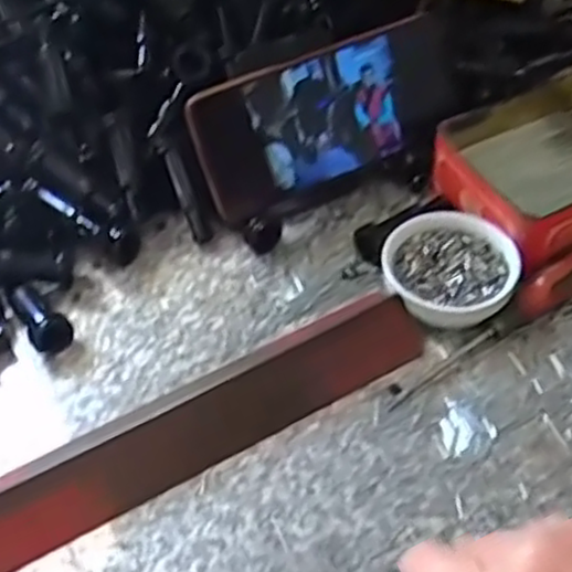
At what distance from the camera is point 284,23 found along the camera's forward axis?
50.6 cm

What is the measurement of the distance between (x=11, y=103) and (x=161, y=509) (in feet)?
0.901

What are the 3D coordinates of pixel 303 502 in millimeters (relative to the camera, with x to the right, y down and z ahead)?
(8, 102, 385)

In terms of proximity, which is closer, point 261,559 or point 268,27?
point 261,559

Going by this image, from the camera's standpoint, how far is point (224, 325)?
1.512ft

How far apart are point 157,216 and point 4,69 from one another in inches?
5.18

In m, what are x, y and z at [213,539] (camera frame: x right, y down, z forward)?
(-0.033, 0.116, 0.375)

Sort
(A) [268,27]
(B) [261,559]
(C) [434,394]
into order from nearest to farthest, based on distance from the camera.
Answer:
(B) [261,559] → (C) [434,394] → (A) [268,27]

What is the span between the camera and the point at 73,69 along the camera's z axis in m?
0.517

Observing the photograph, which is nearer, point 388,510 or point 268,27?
point 388,510

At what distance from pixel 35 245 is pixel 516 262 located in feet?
0.924

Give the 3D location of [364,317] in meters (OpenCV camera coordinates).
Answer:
(0.043, 0.017, 0.443)

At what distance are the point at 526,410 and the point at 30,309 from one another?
27.4 centimetres

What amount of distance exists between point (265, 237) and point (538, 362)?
170 mm

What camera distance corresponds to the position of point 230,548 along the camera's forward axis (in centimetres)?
37.3

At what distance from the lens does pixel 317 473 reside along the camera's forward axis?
0.394 meters

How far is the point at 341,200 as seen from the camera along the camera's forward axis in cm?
52.0

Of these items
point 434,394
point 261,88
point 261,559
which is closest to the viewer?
point 261,559

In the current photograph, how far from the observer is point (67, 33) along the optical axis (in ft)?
1.747

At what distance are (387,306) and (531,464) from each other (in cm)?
11.1

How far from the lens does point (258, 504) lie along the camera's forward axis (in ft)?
1.267

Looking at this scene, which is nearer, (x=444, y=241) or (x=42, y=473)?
(x=42, y=473)

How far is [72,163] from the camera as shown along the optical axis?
0.493 m
